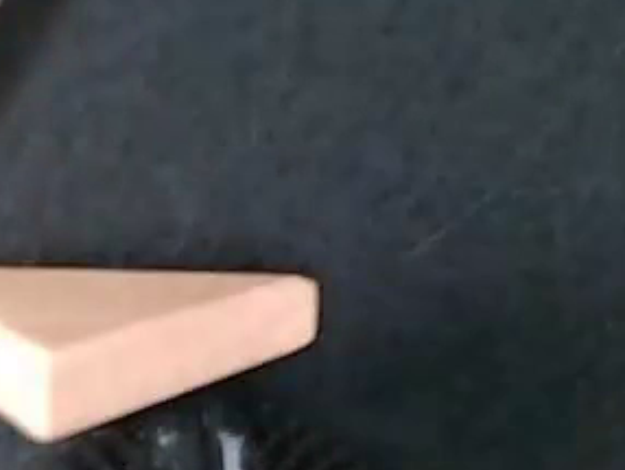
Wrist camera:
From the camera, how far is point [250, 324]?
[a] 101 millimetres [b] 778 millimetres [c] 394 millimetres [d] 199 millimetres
[a] 101 millimetres
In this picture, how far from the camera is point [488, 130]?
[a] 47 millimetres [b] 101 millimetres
[b] 101 millimetres
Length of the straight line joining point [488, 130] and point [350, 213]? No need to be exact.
16 millimetres
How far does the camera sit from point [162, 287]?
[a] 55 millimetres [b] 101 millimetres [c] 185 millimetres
[b] 101 millimetres
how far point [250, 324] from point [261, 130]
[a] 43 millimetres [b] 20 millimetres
[b] 20 millimetres
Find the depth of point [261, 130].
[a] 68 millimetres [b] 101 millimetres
[b] 101 millimetres
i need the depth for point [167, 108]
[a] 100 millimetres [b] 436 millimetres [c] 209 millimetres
[a] 100 millimetres
